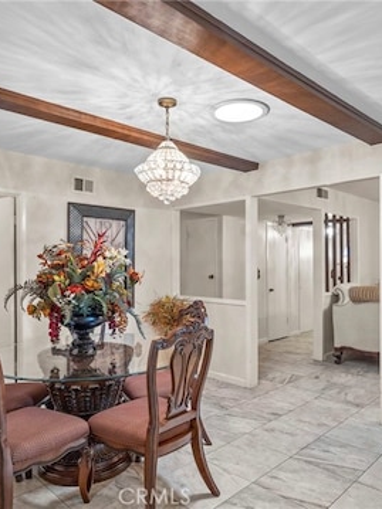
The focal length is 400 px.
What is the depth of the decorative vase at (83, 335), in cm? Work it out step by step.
Edge pixels: (85, 315), (85, 357)
Physical size ≈ 28.0 cm
Size in the image = 357 − 315 = 42 px
Depth = focal length × physical size / size in the image = 400 × 28.0 / 42 = 266.7 cm
